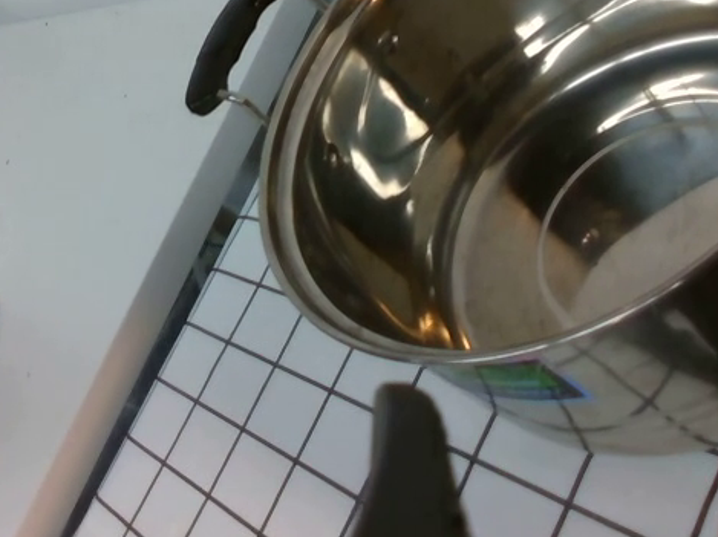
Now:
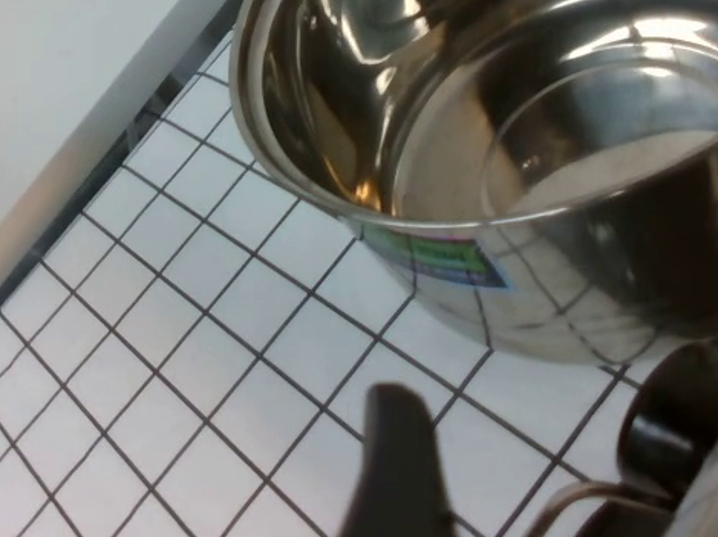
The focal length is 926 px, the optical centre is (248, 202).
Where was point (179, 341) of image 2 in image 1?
[277, 497]
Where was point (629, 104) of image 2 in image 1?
[668, 166]
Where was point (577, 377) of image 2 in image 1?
[687, 465]
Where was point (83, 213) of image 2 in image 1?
[158, 378]
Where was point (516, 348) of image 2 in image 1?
[615, 448]
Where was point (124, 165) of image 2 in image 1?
[189, 323]
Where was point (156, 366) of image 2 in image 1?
[259, 528]
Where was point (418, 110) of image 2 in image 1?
[457, 222]
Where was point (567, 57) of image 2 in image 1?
[592, 135]
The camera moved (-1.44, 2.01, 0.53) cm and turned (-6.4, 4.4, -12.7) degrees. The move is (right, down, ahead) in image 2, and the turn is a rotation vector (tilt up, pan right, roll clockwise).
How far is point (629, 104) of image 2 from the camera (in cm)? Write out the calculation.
Same point in image 1: (668, 166)
Lens distortion: small
Corrected for the turn = (668, 166) rotated by (6.4, -4.4, 12.7) degrees = (596, 149)
Shift in y = 149 - 104 = 45 px
Pixels from centre = 149 - 202 = -53 px
Depth = (focal length · move down - pixels from centre · move ahead) / shift = (926 · 2.01 - (-53) · 0.53) / 45 = (1861.26 - (-28.09)) / 45 = 1889.35 / 45 = 42.0 cm
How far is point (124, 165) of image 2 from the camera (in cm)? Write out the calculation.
Same point in image 1: (189, 323)
Lens distortion: small
Corrected for the turn = (189, 323) rotated by (6.4, -4.4, 12.7) degrees = (104, 196)
Shift in y = 196 - 165 = 31 px
Pixels from centre = 196 - 202 = -6 px
Depth = (focal length · move down - pixels from centre · move ahead) / shift = (926 · 2.01 - (-6) · 0.53) / 31 = (1861.26 - (-3.18)) / 31 = 1864.44 / 31 = 60.1 cm
